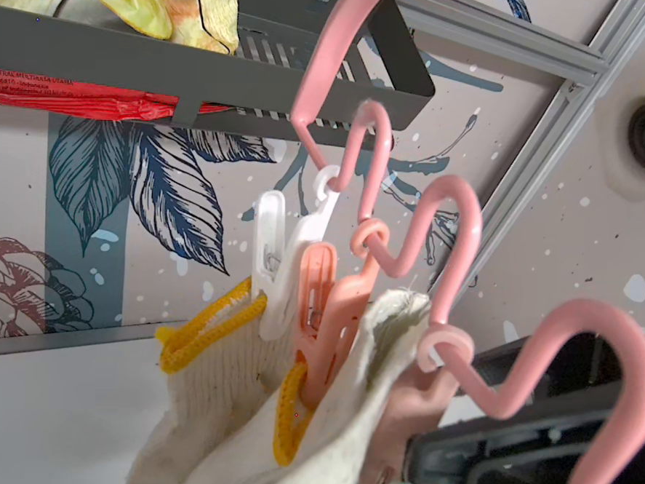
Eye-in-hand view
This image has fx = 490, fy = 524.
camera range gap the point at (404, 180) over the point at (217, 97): 43.2 cm
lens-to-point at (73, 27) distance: 25.4 cm
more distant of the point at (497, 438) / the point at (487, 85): the point at (487, 85)
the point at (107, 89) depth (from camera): 29.2 cm
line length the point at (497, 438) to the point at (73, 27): 26.1 cm
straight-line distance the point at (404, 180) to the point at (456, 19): 26.2 cm
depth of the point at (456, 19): 52.4 cm
